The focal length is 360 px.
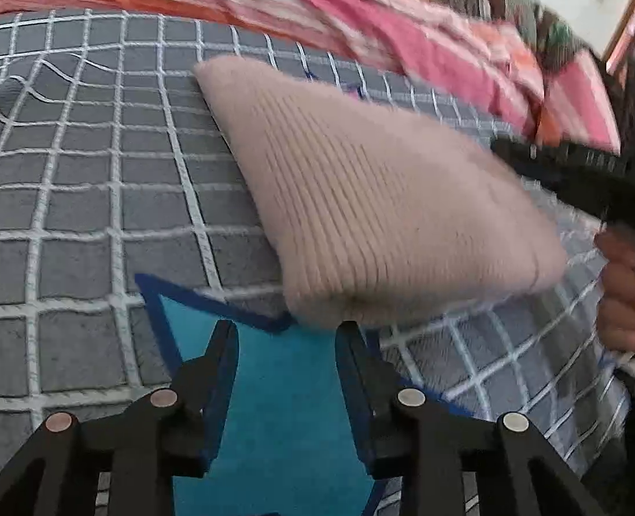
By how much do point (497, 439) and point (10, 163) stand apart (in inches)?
9.98

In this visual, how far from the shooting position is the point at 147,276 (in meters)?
0.14

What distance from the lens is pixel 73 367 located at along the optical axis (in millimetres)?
106

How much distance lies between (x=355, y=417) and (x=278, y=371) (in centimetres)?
6.1

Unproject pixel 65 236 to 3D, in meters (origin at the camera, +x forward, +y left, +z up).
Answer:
(0.135, 0.117, 0.009)

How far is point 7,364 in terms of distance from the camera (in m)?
0.09

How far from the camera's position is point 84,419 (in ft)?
0.32

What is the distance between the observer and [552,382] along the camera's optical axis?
215 mm

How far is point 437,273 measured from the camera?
143 mm

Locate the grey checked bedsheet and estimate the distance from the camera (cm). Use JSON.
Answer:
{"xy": [32, 243], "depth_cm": 12.4}

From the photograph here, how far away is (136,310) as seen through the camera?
131 mm

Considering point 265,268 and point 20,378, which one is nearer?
point 20,378

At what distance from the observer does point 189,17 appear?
13.85 inches

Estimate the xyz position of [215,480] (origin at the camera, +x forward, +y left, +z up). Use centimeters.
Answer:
(11.0, 3.6, -8.4)

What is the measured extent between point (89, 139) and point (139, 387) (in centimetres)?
17.1

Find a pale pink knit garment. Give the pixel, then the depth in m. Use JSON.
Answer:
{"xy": [379, 196], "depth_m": 0.148}

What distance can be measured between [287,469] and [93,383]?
0.268ft

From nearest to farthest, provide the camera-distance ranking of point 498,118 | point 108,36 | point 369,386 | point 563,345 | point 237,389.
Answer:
point 369,386 < point 237,389 < point 563,345 < point 108,36 < point 498,118

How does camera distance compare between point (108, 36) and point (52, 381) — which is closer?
point (52, 381)
